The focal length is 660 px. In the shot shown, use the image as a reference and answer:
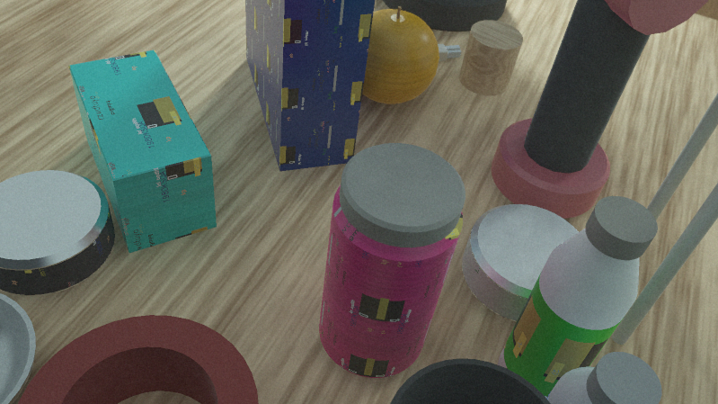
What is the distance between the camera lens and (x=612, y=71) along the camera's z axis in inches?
17.05

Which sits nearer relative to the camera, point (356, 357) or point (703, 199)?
point (356, 357)

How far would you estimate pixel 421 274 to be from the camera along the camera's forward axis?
12.86 inches

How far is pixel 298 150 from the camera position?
19.95 inches

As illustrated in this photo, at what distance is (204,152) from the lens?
0.422m

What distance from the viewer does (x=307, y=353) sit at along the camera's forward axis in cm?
41.0

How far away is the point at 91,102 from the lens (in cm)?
44.4

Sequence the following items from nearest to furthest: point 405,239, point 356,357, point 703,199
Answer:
point 405,239
point 356,357
point 703,199

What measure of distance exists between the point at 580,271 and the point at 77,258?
29.6cm

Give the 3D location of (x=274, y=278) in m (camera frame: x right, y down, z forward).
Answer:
(-0.057, 0.052, 0.447)

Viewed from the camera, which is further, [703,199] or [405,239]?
[703,199]

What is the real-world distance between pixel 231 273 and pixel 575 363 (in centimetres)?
22.6

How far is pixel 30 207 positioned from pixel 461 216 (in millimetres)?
276

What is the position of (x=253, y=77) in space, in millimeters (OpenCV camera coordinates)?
(-94, -111, 587)

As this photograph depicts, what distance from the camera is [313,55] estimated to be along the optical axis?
0.447m

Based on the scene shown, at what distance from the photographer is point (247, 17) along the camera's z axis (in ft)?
1.887

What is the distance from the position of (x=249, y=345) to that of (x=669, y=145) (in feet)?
1.384

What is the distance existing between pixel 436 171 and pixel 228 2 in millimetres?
436

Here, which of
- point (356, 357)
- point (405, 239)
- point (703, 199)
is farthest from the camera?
point (703, 199)

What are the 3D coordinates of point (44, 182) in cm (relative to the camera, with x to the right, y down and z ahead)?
(-20.8, -1.3, 43.8)

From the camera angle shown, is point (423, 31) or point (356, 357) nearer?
point (356, 357)

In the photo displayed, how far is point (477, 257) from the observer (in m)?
0.436

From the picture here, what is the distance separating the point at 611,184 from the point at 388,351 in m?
0.281
